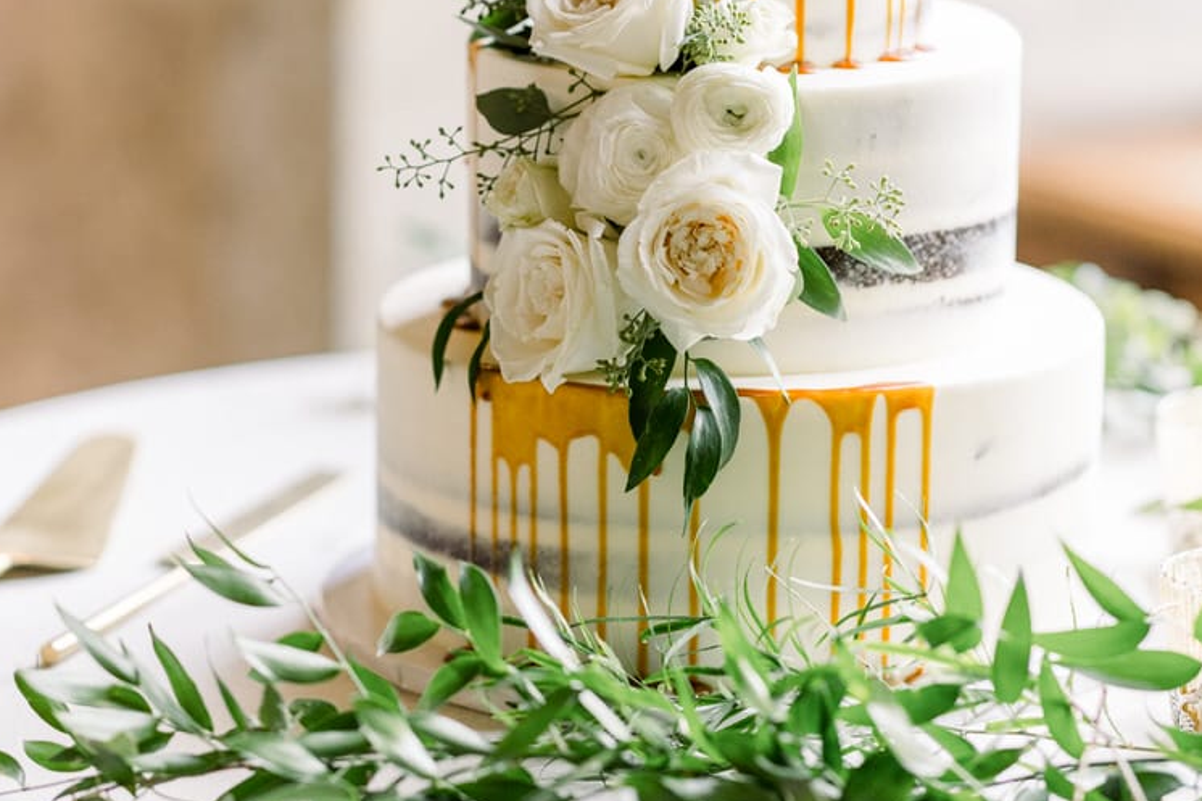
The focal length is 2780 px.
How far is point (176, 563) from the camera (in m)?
1.546
